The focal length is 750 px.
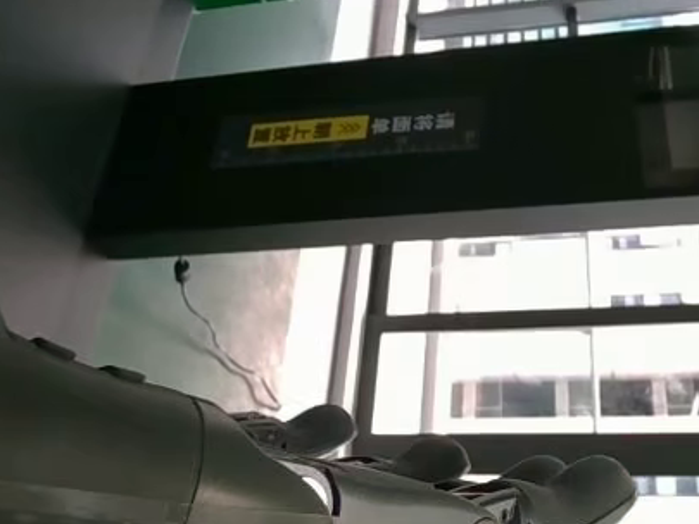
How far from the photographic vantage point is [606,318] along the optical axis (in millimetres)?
3454

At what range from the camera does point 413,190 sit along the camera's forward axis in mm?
518

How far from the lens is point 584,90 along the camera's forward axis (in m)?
0.512

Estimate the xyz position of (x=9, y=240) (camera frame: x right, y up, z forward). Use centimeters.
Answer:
(-22.0, 1.4, 51.4)

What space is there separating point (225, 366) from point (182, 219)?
31.6 cm

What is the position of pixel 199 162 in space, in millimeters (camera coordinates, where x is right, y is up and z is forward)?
(-113, 76, 589)

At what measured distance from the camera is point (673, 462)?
9.906 feet

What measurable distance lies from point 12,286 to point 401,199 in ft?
0.861

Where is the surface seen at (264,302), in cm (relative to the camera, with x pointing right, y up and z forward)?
(-10.4, -5.2, 96.7)

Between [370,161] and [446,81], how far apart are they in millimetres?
85

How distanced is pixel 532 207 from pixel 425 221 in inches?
2.95

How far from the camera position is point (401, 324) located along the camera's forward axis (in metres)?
3.713

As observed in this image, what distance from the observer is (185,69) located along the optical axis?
0.758 metres

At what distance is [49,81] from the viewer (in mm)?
561

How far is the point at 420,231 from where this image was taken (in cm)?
52.6

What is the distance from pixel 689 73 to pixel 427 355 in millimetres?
3222

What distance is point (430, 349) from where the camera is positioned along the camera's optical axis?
12.054 ft
